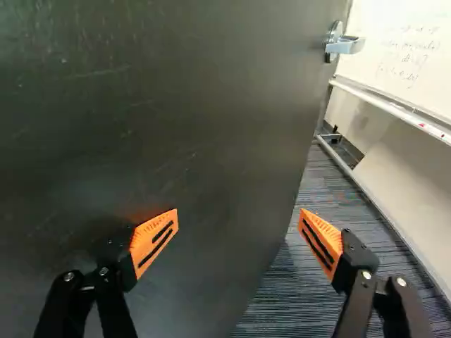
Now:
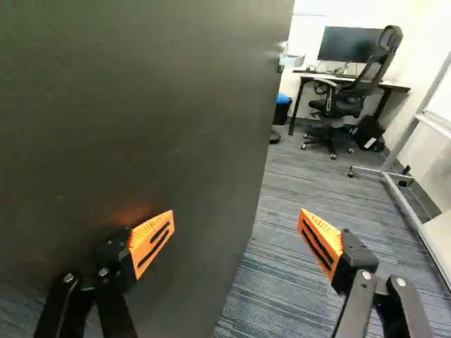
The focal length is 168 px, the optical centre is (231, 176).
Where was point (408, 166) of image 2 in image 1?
[335, 125]
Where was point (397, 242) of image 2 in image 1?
[336, 189]
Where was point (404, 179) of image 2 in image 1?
[335, 137]
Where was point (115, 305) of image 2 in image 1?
on the gripper
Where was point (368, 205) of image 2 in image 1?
[311, 165]
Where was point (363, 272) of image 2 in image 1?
on the gripper
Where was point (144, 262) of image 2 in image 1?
on the gripper
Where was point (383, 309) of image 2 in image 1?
on the gripper
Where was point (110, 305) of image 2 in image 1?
on the gripper
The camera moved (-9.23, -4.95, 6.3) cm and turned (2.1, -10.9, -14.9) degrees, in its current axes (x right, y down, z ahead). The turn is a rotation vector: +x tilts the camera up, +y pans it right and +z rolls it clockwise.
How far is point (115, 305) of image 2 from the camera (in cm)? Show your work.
Match in image 1: it moves with the camera, so can't triangulate
Depth by eye ≈ 8.6 cm
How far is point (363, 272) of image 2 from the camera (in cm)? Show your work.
Match in image 1: it moves with the camera, so can't triangulate
Depth by eye ≈ 10.5 cm
